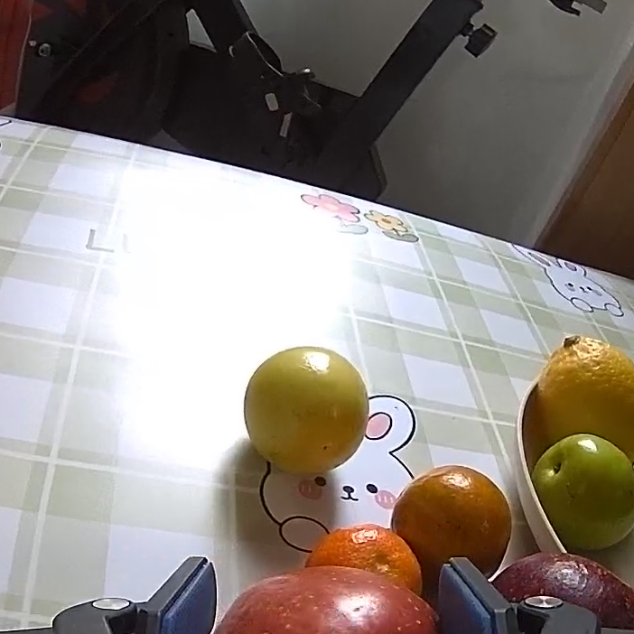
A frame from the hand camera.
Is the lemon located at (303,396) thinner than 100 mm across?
yes
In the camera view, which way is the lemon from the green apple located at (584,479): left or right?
left
